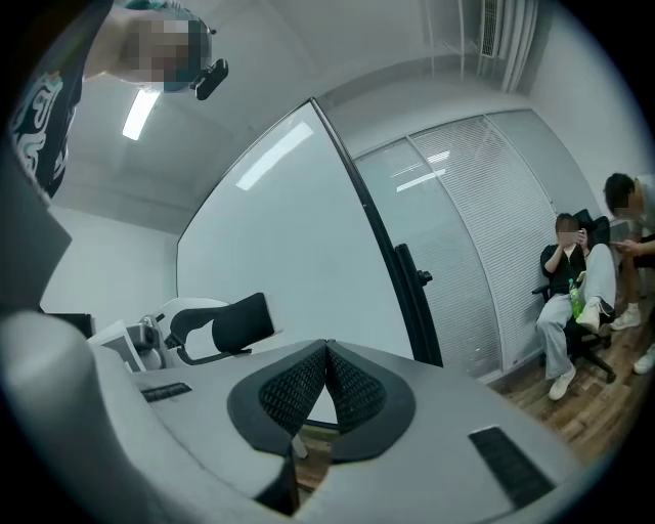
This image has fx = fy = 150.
In camera coordinates, the eraser at (221, 325) has a depth of 16.6 cm.
The distance between the lens and the point at (316, 368) is 8.7 cm.
The picture puts the point at (439, 184) at a depth of 112.9 cm.
